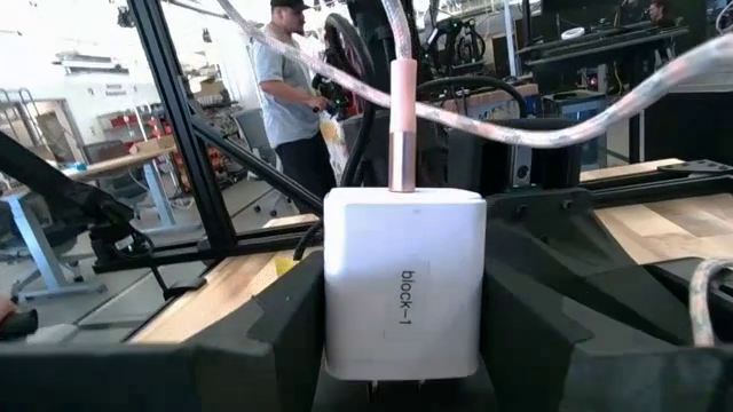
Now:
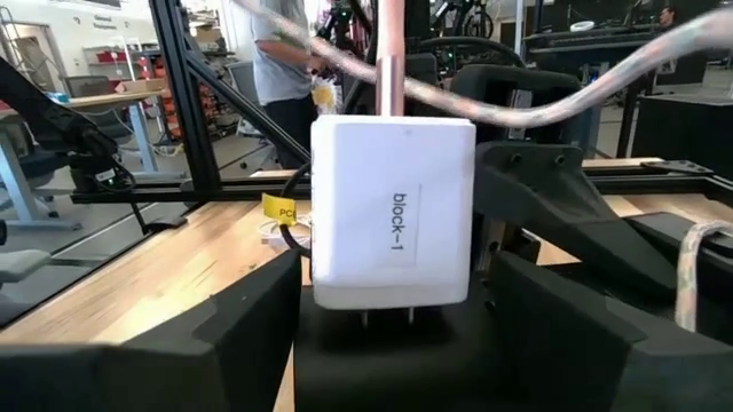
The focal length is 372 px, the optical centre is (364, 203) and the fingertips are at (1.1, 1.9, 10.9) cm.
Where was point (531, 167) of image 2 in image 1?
[539, 215]
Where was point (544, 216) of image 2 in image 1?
[557, 270]
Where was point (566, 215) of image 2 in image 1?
[580, 266]
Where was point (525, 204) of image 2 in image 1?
[535, 258]
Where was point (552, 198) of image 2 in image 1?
[563, 244]
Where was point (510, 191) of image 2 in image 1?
[519, 245]
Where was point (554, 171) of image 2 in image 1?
[563, 215]
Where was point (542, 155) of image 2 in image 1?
[549, 201]
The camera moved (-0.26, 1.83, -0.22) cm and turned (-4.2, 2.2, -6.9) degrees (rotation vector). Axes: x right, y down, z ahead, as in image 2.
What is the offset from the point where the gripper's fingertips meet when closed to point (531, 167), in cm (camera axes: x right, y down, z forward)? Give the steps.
Same point in image 1: (539, 215)
Lens distortion: small
Corrected for the turn = (539, 215) rotated by (4.2, -2.2, 6.9) degrees = (521, 208)
Parallax in y = 208 − 167 = 41 px
Pixels from centre = 208 − 203 = 5 px
Depth = (focal length × move down − pixels from centre × move ahead) / parallax = (372 × 1.83 − 5 × (-0.22)) / 41 = (680.76 − (-1.1)) / 41 = 681.86 / 41 = 16.6 cm
Right of the camera = (x − centre x) × depth / focal length = (531 − 364) × 16.6 / 372 = 7.5 cm
Down from the camera = (y − centre y) × depth / focal length = (167 − 203) × 16.6 / 372 = -1.6 cm
From the fingertips = (right, down, depth) − fingertips = (7.5, -1.6, 16.6) − (1.1, 1.9, 10.9) = (6.4, -3.5, 5.7) cm
Between the fingers? no
